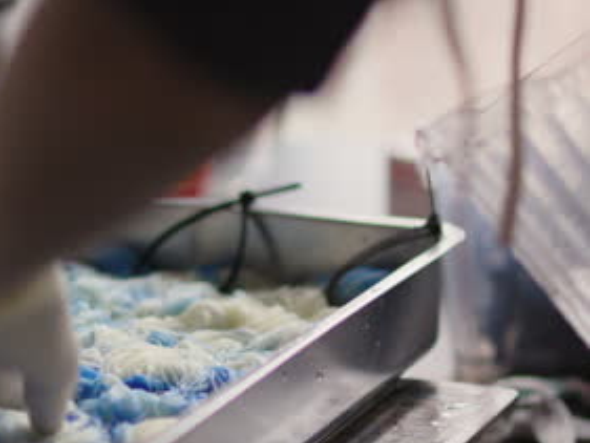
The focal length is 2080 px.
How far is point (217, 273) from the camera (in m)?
1.440
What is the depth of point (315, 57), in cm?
92.3
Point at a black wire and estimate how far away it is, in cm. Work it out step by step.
Position in the image: (204, 215)
Opposite edges: (133, 267), (299, 183)
Span in pixels = √((299 − 133)² + (267 − 183)²) = 186 px
True span ≈ 13.0 cm
Distance = focal length × true span / span in pixels = 2080 × 13.0 / 186 = 145.4 cm
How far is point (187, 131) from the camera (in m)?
0.932
